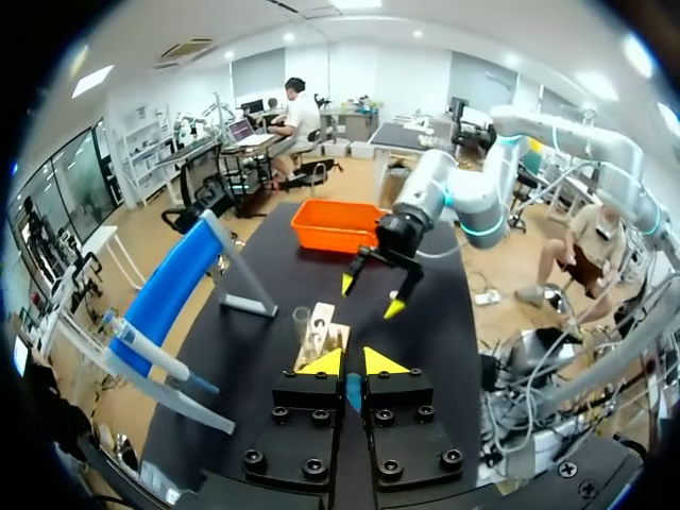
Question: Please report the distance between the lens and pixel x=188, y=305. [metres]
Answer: approximately 1.365 m

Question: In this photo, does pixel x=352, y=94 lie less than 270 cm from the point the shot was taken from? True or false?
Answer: false

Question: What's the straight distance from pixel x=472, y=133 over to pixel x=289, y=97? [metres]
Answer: approximately 3.636 m

